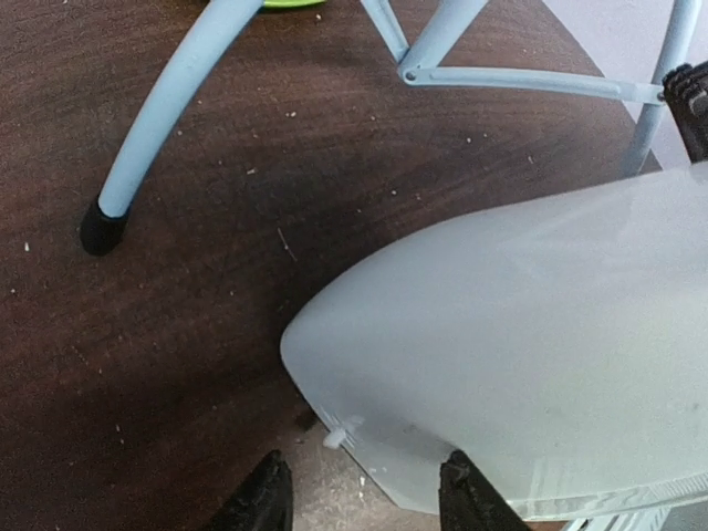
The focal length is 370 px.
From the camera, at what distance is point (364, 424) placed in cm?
12.1

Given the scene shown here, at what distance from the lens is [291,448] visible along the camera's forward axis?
149 millimetres

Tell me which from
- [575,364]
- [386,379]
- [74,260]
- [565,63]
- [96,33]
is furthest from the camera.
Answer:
[565,63]

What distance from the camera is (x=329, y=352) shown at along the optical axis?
0.112 meters

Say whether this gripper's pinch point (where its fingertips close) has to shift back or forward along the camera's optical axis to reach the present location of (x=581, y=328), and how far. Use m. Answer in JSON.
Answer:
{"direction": "back", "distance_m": 0.030}

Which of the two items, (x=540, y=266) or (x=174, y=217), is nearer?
(x=540, y=266)

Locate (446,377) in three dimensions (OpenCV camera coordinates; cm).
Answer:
(2.0, 2.4, 8.7)

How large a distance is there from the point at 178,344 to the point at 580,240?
0.490ft

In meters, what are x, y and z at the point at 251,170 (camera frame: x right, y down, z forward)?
(-0.057, -0.055, 0.181)

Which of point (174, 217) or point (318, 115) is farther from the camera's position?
point (318, 115)

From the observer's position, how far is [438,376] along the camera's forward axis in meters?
0.088

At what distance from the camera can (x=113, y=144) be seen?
15.4 cm

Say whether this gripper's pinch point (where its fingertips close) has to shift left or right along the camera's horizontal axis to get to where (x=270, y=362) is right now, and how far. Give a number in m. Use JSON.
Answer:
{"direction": "left", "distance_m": 0.042}

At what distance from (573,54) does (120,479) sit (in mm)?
680

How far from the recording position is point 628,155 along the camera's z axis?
179 mm

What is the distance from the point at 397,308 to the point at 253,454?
0.101 m

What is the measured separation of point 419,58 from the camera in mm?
188

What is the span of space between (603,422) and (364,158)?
18.4cm

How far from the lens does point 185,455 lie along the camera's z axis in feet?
0.430

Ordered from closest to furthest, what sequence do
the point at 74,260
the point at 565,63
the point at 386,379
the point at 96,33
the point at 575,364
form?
the point at 575,364
the point at 386,379
the point at 74,260
the point at 96,33
the point at 565,63

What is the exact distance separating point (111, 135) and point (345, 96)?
144 millimetres

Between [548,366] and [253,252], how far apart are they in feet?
0.450

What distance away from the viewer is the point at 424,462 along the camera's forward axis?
111 millimetres

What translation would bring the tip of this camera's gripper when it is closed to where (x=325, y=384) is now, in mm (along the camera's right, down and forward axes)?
(-14, -17, 29)

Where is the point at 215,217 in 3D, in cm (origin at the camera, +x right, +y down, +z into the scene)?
(-7.1, -2.8, 16.7)

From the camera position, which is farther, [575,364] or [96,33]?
[96,33]

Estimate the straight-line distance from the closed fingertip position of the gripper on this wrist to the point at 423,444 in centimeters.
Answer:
2.1
